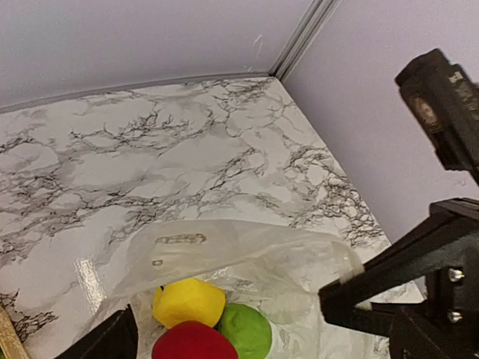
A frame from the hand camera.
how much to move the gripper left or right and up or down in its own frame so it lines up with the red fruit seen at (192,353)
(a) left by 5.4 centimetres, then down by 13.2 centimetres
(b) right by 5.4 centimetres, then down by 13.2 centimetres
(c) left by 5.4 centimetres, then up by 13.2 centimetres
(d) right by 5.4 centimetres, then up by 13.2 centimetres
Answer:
a
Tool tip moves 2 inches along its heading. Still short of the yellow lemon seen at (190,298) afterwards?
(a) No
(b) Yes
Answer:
b
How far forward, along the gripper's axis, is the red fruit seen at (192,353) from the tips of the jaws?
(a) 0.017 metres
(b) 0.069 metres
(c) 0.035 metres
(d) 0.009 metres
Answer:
b
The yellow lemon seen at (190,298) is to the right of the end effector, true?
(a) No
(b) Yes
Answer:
a
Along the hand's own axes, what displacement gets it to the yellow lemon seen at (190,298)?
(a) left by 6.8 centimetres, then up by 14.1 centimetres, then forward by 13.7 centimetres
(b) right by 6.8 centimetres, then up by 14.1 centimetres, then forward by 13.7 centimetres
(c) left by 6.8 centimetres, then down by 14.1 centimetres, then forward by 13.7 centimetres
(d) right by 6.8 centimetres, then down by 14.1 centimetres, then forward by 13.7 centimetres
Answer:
c
